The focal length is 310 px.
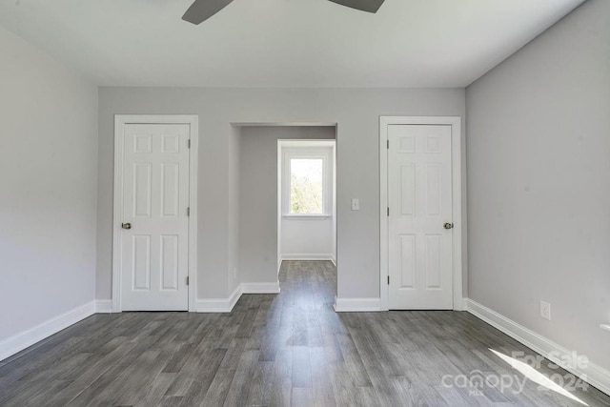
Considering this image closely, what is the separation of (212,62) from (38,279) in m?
2.40

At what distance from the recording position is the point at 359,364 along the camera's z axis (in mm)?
2184

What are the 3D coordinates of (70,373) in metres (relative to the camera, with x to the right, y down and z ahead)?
(-1.59, 1.15, 2.07)

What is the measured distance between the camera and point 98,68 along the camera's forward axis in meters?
2.93

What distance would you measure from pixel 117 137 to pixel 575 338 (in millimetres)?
4388

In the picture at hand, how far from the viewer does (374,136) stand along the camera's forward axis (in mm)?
3410

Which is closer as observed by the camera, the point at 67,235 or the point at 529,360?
the point at 529,360

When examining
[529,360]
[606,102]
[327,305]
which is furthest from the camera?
[327,305]

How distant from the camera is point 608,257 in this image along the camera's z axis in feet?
6.14

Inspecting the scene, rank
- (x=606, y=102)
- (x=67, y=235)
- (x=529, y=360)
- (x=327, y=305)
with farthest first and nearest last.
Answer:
(x=327, y=305), (x=67, y=235), (x=529, y=360), (x=606, y=102)

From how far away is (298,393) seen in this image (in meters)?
1.84

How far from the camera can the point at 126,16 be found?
2.16 metres

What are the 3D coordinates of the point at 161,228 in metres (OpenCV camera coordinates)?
(-1.56, 0.27, 3.34)

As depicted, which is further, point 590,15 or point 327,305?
point 327,305

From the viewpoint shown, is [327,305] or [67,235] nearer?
[67,235]

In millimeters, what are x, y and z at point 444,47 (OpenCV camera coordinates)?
(1164, -1303, 2561)

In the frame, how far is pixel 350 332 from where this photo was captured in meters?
2.78

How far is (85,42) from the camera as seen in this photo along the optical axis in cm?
249

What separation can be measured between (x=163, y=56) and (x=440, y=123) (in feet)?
9.42

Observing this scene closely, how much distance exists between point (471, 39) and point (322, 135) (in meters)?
2.19

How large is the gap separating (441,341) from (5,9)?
13.3 feet

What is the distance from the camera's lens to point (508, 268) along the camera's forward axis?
275cm

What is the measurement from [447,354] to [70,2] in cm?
362
